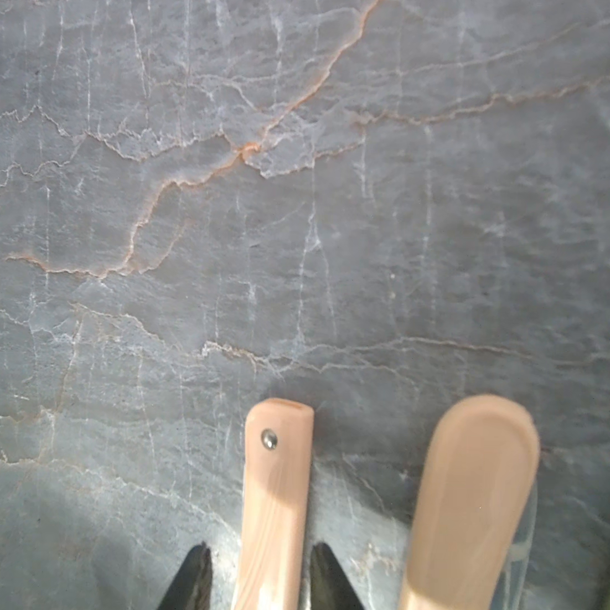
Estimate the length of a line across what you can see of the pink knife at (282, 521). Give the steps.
Actual size ~ 2.0 cm
Edge pixels: (242, 518), (305, 523)
Size in the image = sqrt((305 - 242)**2 + (523 - 518)**2) = 63 px
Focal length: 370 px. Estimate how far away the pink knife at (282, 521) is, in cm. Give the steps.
Distance from the camera = focal length * actual size / size in the image = 370 * 2.0 / 63 = 11.7 cm
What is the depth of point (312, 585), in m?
0.088
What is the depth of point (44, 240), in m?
0.175
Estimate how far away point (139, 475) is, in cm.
14.8
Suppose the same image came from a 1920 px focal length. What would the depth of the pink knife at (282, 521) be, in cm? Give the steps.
Distance from the camera = focal length * actual size / size in the image = 1920 * 2.0 / 63 = 61.0 cm
